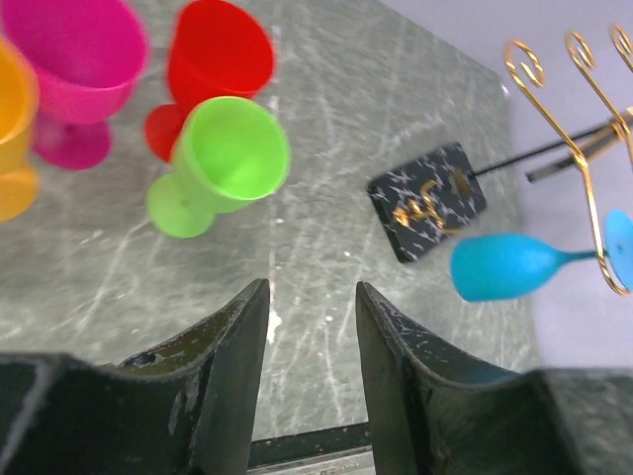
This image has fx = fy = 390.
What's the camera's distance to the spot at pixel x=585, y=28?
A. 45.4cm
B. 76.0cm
B
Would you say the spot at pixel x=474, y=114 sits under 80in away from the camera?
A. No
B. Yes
B
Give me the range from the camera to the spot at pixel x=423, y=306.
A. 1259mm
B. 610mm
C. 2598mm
B
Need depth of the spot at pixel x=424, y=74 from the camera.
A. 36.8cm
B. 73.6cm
B
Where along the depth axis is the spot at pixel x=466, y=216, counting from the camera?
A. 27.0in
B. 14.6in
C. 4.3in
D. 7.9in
A
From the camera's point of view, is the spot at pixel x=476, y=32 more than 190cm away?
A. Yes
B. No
B
